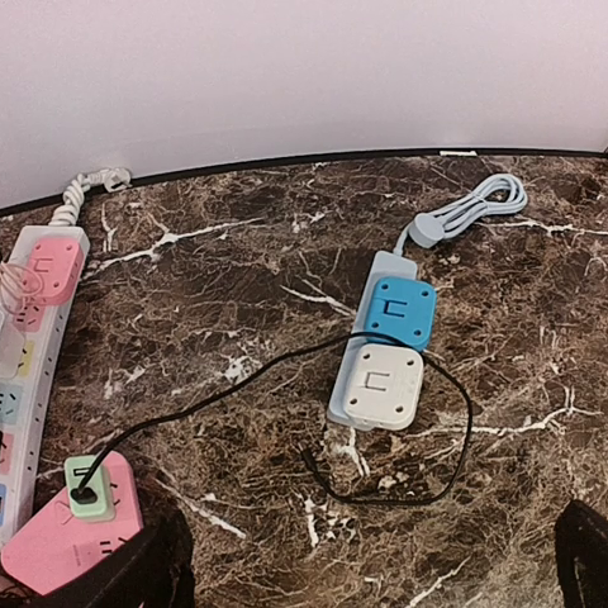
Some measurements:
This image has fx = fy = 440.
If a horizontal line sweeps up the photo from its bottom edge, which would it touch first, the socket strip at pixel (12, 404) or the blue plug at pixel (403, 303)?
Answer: the socket strip
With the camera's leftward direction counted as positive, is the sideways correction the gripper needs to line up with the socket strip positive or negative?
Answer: positive
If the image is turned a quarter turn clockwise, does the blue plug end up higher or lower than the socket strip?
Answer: lower
